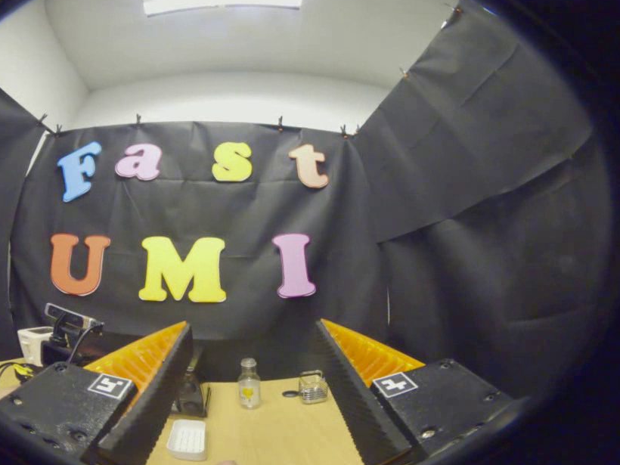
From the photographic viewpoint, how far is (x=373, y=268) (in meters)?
1.098

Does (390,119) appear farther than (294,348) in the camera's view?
Yes

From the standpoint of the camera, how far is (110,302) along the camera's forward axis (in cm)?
67.2

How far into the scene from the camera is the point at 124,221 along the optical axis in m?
0.804

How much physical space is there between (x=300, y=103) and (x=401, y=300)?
2034mm

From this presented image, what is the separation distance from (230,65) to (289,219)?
2244 mm

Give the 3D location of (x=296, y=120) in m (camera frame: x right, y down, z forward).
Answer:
(-0.050, -0.790, 1.371)

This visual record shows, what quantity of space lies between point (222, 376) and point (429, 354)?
799mm

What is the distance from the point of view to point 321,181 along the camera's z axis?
1.201 metres

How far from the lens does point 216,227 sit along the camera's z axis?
96.4 cm

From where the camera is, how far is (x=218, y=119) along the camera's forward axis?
118.1cm

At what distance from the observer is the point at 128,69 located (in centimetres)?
142.0

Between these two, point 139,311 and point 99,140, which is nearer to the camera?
point 139,311

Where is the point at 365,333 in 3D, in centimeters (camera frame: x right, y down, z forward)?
(27.3, 50.0, 98.5)

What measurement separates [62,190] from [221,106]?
1.538m

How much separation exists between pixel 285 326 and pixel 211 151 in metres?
0.992

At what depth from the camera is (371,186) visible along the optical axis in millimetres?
1230

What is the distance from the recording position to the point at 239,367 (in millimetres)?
778

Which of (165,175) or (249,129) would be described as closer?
(165,175)

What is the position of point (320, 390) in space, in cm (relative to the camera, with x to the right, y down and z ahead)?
(6.5, 50.6, 55.6)

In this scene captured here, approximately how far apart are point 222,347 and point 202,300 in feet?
0.747
